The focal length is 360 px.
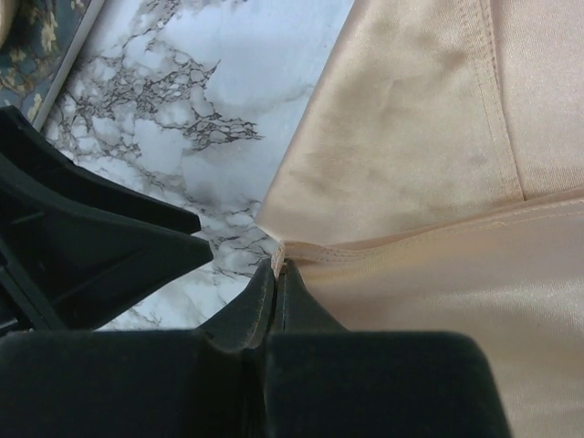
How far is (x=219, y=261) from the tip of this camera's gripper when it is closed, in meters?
0.137

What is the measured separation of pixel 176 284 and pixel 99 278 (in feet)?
0.449

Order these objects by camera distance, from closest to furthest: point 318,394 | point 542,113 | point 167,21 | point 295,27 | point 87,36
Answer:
point 318,394 → point 542,113 → point 295,27 → point 167,21 → point 87,36

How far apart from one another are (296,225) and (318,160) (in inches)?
1.72

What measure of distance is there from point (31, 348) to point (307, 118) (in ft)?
0.621

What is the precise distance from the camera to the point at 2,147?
18.0 cm

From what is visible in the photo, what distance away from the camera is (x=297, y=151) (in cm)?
21.3

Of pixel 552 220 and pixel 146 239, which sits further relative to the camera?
pixel 146 239

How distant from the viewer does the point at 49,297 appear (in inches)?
6.29

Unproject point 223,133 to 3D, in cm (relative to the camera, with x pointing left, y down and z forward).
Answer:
(4.9, -6.0, 24.5)

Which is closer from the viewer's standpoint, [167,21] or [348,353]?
[348,353]

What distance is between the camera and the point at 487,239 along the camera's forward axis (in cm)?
16.9

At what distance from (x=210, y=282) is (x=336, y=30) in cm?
20.0

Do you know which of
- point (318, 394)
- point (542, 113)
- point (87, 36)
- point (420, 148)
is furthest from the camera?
point (87, 36)

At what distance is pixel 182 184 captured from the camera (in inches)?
10.91

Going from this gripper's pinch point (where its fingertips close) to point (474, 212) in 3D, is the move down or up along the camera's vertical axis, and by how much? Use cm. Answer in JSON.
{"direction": "up", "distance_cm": 2.4}

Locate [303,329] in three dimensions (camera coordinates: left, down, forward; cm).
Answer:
(-0.2, 2.4, 7.8)

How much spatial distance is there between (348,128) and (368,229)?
0.057m

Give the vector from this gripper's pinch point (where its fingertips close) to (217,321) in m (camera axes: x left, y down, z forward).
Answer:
(0.012, 0.004, -0.064)

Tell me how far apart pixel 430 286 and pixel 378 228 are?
0.040 metres

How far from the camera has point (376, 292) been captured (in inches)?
7.92

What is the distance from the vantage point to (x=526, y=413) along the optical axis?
0.588ft

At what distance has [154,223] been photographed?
224mm

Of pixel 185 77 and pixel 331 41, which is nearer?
pixel 331 41

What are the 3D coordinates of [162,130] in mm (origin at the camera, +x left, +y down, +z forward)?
(101, -70, 275)

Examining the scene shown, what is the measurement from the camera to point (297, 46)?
0.665 feet

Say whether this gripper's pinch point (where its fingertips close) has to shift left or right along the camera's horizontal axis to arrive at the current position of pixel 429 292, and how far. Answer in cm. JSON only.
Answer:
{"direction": "right", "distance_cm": 7.7}
